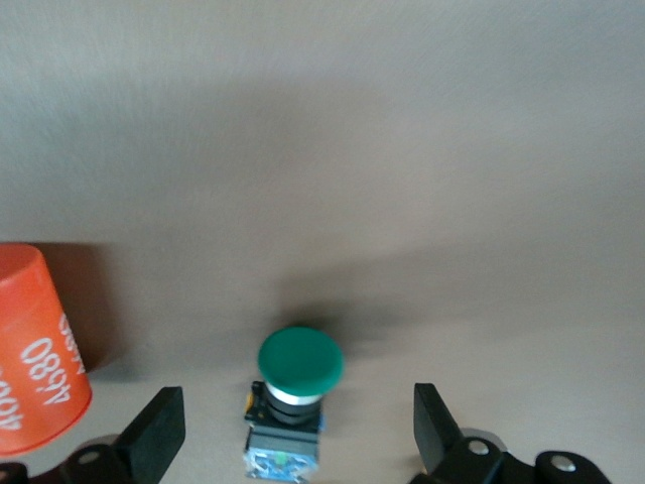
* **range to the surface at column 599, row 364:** 0.20 meters
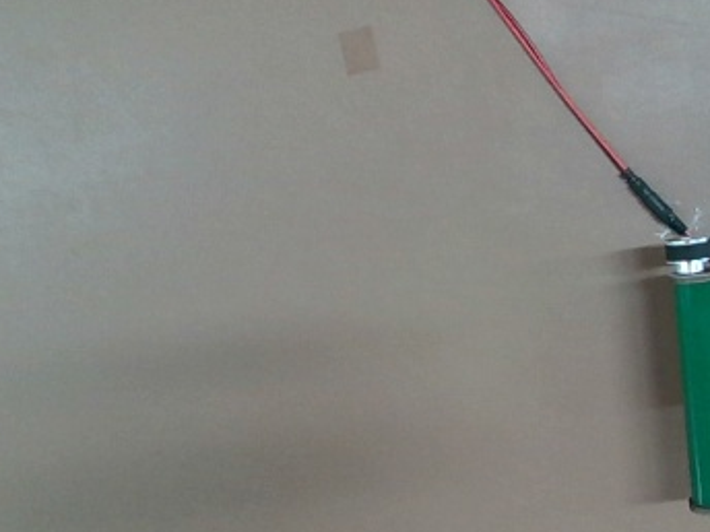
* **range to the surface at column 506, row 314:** 0.56 meters
